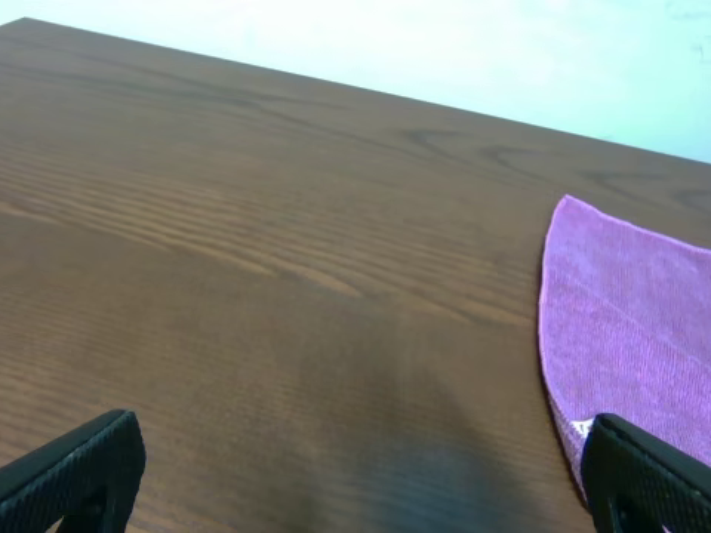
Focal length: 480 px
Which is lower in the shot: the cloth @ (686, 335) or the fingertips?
the fingertips
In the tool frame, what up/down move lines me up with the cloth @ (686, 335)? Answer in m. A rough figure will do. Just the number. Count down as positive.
0.12
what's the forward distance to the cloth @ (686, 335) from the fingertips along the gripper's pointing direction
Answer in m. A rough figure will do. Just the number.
0.22
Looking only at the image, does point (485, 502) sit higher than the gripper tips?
no
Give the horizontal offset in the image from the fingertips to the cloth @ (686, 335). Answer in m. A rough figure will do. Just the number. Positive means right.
0.24
